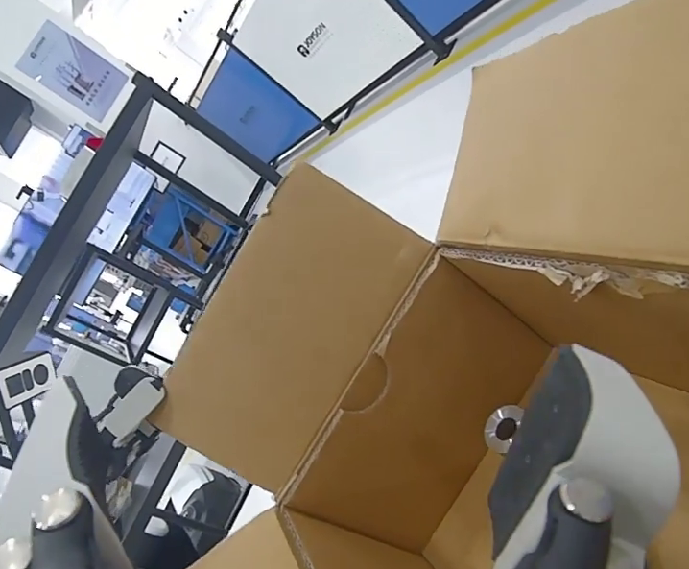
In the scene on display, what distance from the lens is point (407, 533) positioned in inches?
15.36

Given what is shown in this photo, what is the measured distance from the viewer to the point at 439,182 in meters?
2.079

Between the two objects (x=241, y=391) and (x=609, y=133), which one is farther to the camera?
(x=241, y=391)

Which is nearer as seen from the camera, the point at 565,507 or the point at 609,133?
the point at 565,507

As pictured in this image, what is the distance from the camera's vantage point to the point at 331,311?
35.8cm

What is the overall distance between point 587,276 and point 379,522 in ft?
0.879

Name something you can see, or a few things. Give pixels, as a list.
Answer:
- socket [501, 426]

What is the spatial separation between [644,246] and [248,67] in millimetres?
4105

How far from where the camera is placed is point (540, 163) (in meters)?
0.265

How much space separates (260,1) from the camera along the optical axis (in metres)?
3.192

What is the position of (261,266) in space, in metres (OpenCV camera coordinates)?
(-0.067, -0.009, 0.351)

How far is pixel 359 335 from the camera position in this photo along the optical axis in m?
0.361

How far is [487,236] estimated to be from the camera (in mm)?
285

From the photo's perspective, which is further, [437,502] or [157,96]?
[157,96]

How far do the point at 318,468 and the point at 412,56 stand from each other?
3094mm

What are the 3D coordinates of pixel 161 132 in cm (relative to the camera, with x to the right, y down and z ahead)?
(-173.8, -135.5, 436.7)

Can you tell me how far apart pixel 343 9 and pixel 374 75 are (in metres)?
0.490

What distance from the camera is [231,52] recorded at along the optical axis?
3.767 metres
